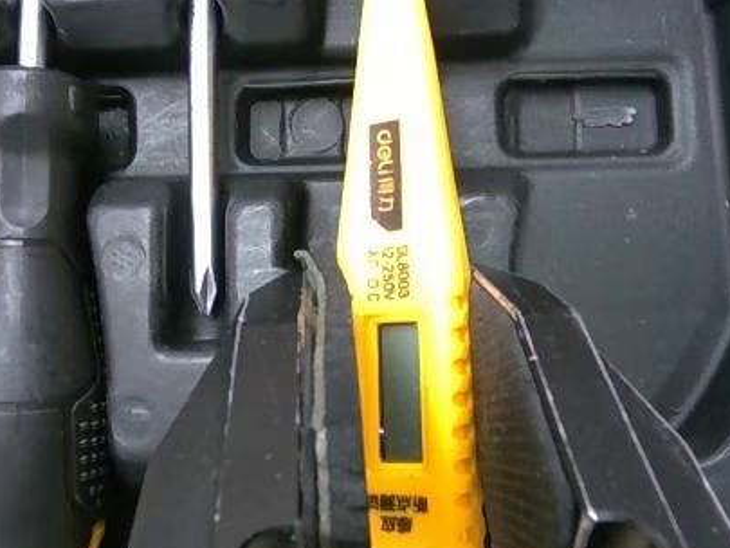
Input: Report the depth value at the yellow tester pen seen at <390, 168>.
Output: Looks like 9.9 centimetres.
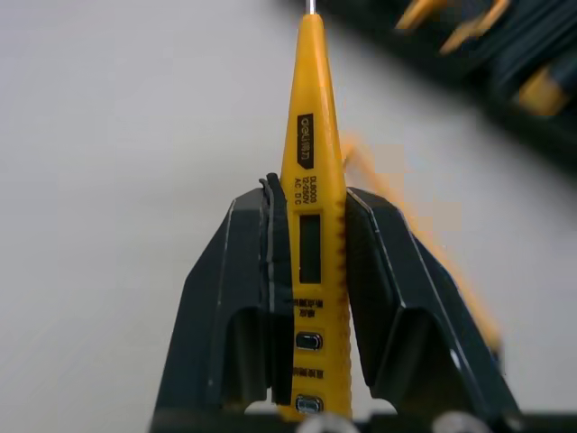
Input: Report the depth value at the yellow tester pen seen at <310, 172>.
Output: Looks like 8.9 centimetres.
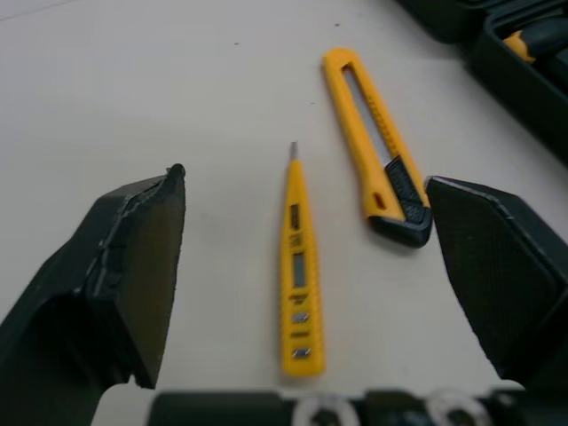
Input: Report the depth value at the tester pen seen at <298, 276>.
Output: Looks like 16.6 centimetres.
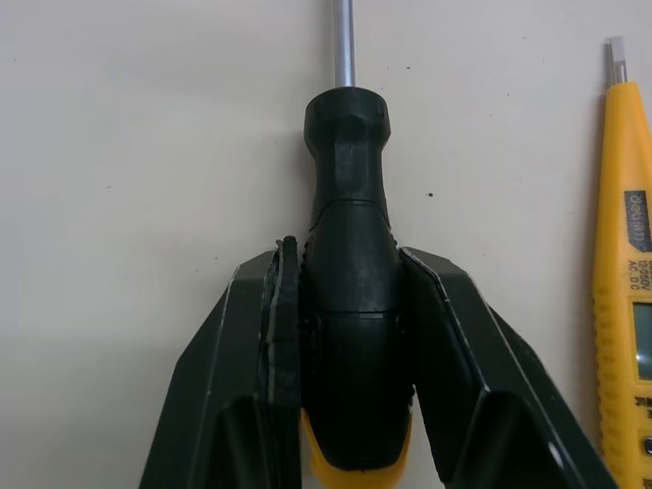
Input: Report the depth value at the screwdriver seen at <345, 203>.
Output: Looks like 9.0 centimetres.
